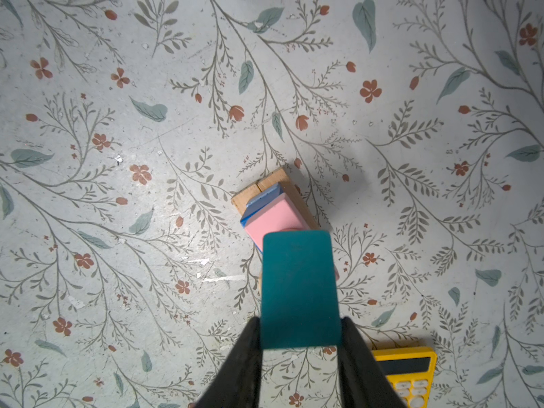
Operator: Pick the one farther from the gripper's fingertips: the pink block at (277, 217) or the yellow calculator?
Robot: yellow calculator
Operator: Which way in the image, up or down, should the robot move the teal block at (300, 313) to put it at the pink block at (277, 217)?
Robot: up
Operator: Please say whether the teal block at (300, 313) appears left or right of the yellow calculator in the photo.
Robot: left
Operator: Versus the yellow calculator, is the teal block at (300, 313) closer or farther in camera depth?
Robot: closer
